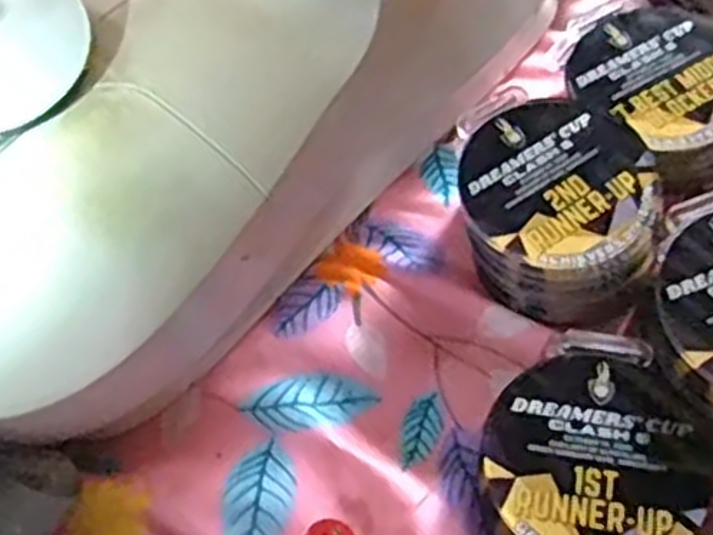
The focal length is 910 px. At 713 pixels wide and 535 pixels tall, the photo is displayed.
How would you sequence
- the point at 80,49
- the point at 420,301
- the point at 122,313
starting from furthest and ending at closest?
1. the point at 420,301
2. the point at 80,49
3. the point at 122,313

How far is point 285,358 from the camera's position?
372 millimetres

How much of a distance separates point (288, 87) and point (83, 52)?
0.078 metres

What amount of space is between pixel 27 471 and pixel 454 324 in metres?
0.171

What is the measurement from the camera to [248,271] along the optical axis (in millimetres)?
378

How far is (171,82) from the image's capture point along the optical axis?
1.115 ft

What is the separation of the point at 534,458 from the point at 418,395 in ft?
0.193

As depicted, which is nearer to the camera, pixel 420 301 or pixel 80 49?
pixel 80 49

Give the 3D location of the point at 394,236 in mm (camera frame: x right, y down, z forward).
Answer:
(16, -13, 394)

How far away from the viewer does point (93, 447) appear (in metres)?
0.346

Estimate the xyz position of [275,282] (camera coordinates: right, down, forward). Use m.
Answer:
(-0.034, 0.006, 0.383)

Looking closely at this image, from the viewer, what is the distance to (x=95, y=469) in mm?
341

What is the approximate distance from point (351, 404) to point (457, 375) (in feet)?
0.142

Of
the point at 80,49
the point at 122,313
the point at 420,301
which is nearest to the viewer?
the point at 122,313

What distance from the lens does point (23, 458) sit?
13.05 inches

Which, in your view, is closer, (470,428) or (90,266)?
(90,266)

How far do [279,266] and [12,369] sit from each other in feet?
0.397

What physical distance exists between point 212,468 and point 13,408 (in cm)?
8.3

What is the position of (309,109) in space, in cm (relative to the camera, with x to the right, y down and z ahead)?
(-1.7, -5.8, 33.6)

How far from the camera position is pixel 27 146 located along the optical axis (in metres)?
0.329

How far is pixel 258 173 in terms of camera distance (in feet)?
1.078

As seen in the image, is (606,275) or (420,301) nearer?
(606,275)

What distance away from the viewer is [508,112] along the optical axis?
36.8cm
